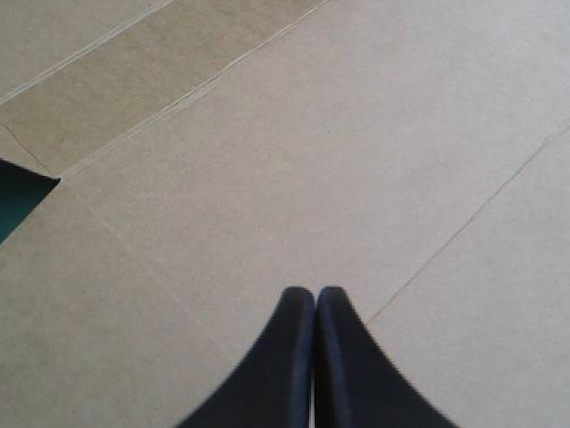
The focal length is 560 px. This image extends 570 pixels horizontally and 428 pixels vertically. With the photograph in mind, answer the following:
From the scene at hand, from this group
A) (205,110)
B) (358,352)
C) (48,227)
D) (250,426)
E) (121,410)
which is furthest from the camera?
(205,110)

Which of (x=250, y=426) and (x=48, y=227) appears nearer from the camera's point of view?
(x=250, y=426)

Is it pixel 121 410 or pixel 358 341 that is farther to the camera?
pixel 121 410

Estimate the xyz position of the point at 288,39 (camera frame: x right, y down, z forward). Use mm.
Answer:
(3, -129, 408)

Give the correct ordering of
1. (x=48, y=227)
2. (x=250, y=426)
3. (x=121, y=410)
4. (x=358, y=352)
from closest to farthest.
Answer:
(x=250, y=426), (x=358, y=352), (x=121, y=410), (x=48, y=227)

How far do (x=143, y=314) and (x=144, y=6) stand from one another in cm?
26.0

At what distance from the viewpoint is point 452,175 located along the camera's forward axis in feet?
1.084

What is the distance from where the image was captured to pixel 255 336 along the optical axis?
274mm

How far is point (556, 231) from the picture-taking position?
1.005ft

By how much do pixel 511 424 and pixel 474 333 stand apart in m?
0.042

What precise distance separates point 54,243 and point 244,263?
4.02 inches

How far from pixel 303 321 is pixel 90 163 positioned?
10.63 inches

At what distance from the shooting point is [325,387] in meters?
0.092

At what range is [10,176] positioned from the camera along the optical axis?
0.339 meters

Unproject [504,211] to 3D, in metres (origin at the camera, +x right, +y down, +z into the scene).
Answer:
(0.124, -0.001, 0.315)

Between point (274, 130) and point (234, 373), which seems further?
point (274, 130)

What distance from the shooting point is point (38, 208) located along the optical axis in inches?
12.67

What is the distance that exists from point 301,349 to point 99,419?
0.192m

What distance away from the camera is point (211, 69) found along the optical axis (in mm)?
389

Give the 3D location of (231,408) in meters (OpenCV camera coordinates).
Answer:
(-0.007, 0.025, 0.077)

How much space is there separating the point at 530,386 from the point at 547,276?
0.061 meters

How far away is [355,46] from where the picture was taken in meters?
0.403

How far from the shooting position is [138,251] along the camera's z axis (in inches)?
11.93
